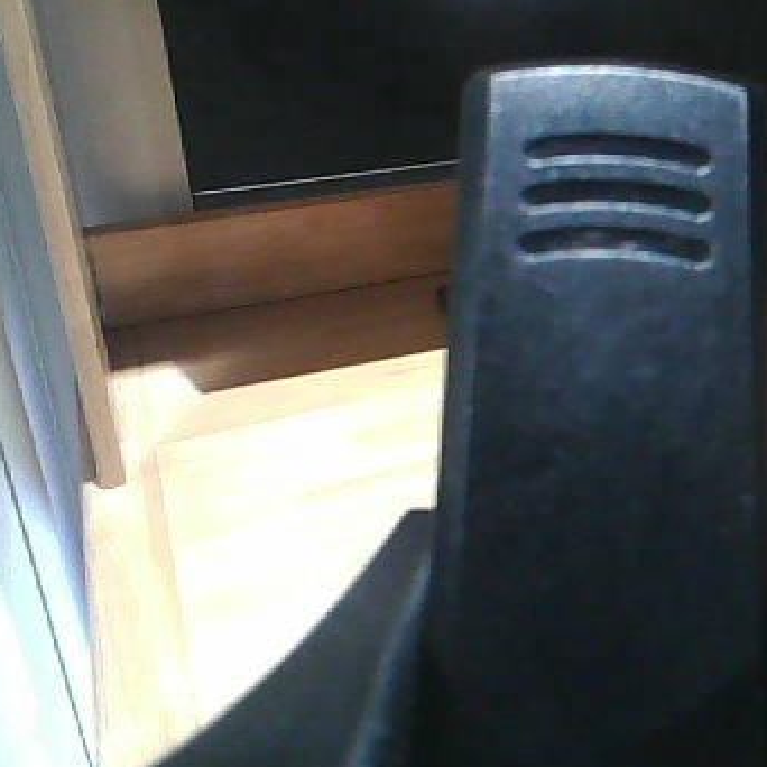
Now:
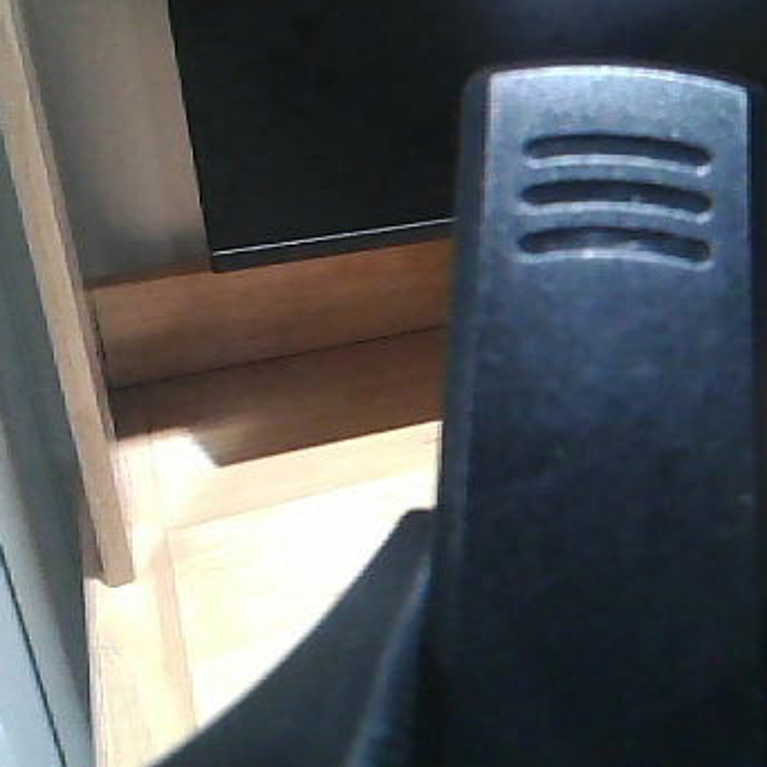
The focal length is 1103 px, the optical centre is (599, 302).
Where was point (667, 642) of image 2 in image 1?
on the gripper
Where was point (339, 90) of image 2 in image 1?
[306, 48]
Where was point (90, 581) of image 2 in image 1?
[86, 485]
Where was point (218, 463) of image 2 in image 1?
[203, 390]
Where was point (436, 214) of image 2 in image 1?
[397, 161]
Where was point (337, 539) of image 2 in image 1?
[307, 451]
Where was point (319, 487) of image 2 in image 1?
[292, 410]
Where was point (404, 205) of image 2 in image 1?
[366, 153]
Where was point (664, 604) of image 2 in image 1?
on the gripper
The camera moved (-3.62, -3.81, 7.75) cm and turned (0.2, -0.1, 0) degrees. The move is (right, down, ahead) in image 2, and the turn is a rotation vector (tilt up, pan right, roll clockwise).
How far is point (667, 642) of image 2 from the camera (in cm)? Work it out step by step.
Same point in image 1: it moves with the camera, so can't triangulate
Estimated depth ≈ 8.6 cm
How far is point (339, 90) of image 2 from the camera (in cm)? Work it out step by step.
Same point in image 1: (306, 48)
Lens distortion: small
With the camera's turn undone = (306, 48) rotated by (-0.2, 0.1, 0) degrees = (308, 52)
Disparity in y = 52 − 90 = -38 px
Pixels from centre = 52 − 302 = -250 px
Depth = (focal length × move down − pixels from centre × move ahead) ÷ disparity = (1103 × (-3.81) − (-250) × 7.75) ÷ (-38) = (-4202.43 − (-1937.5)) ÷ (-38) = -2264.93 ÷ (-38) = 59.6 cm
